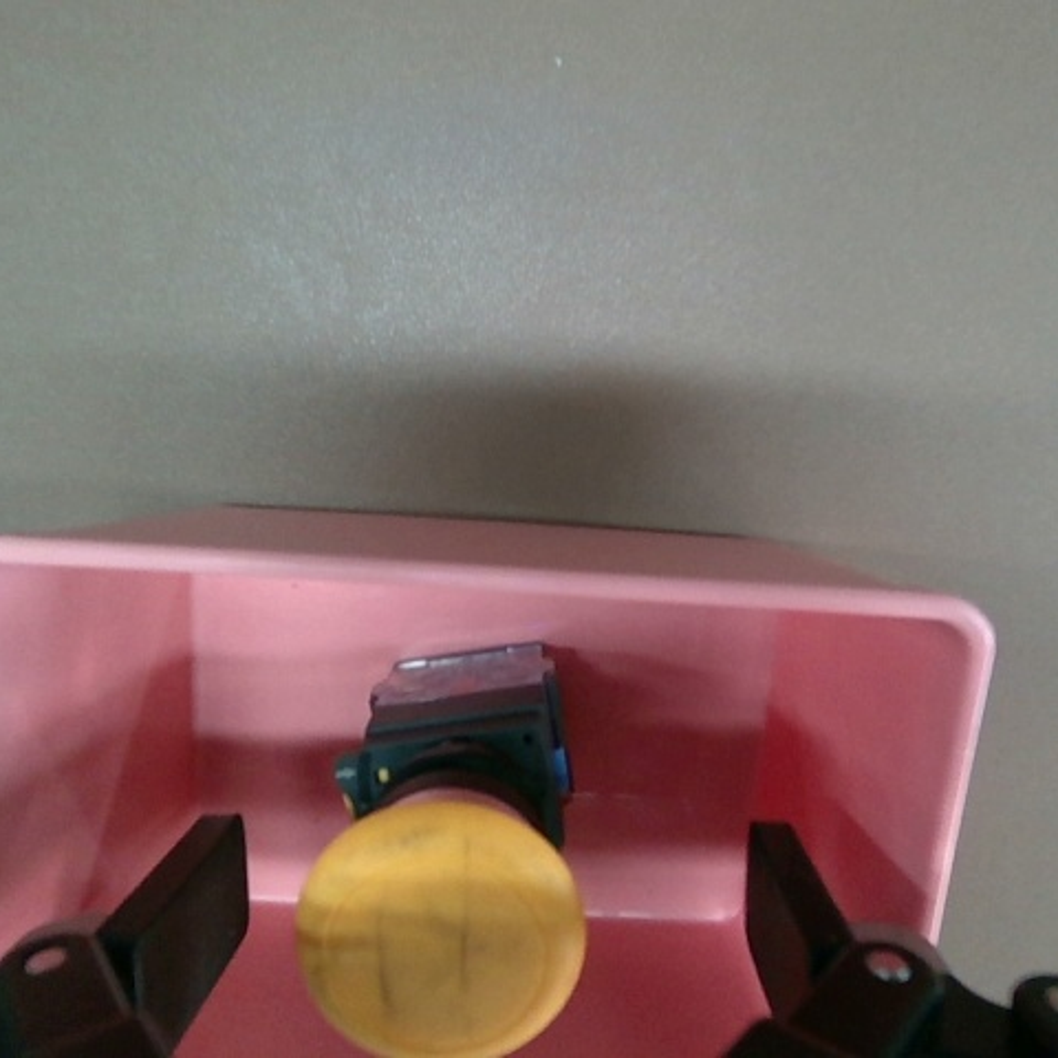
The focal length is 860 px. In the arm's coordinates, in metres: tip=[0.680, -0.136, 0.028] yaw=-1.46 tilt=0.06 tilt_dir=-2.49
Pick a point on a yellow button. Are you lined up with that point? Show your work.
Yellow button: pixel (439, 915)
Spot straight below the gripper: (504, 842)
Offset right in the picture ≈ -0.007 m
Offset up in the picture ≈ 0.021 m (as if seen from straight overhead; perspective puts the point's pixel below the landing spot)
Picture right, in the arm's axes = (cos(yaw), sin(yaw)) = (cos(-1.46), sin(-1.46)) = (0.111, -0.994)
Picture up, in the arm's axes = (-sin(yaw), cos(yaw)) = (0.994, 0.111)
Move = offset right × picture right + offset up × picture up = -0.007 × (0.111, -0.994) + 0.021 × (0.994, 0.111) = (0.020, 0.009) m
Target = tip + move = (0.680, -0.136) + (0.020, 0.009) = (0.700, -0.127) m
Length of the move = √(0.020² + 0.009²) = 0.022 m
Lined up (within 0.02 m)? 0.022 ≥ 0.02, so no
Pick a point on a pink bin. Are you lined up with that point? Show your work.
Pink bin: pixel (131, 677)
Spot straight below the gripper: (504, 842)
Offset right in the picture ≈ -0.067 m
Offset up in the picture ≈ 0.036 m
Picture right, in the arm's axes = (cos(yaw), sin(yaw)) = (cos(-1.46), sin(-1.46)) = (0.111, -0.994)
Picture up, in the arm's axes = (-sin(yaw), cos(yaw)) = (0.994, 0.111)
Move = offset right × picture right + offset up × picture up = -0.067 × (0.111, -0.994) + 0.036 × (0.994, 0.111) = (0.028, 0.071) m
Target = tip + move = (0.680, -0.136) + (0.028, 0.071) = (0.708, -0.065) m
Length of the move = √(0.028² + 0.071²) = 0.076 m
Lined up (within 0.02 m)? 0.076 ≥ 0.02, so no
